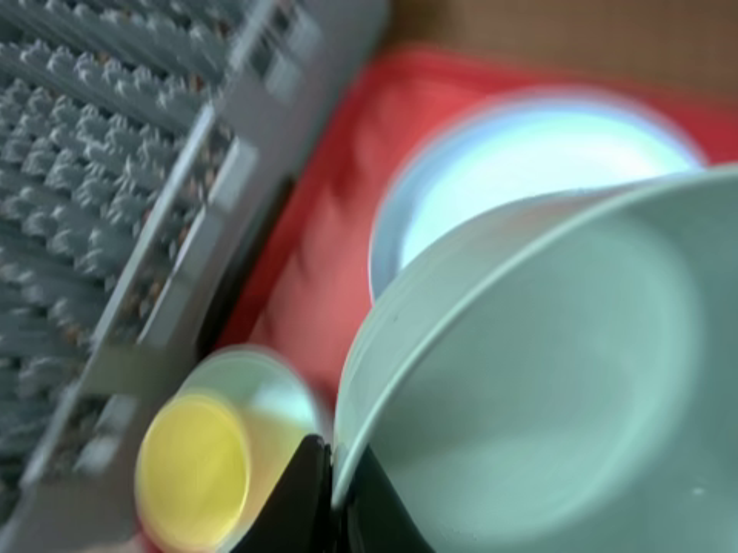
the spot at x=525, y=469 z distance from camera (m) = 0.14
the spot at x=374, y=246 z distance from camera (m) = 0.32
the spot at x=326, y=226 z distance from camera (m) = 0.36
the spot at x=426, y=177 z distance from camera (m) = 0.33
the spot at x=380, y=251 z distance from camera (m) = 0.32
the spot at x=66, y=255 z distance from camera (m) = 0.45
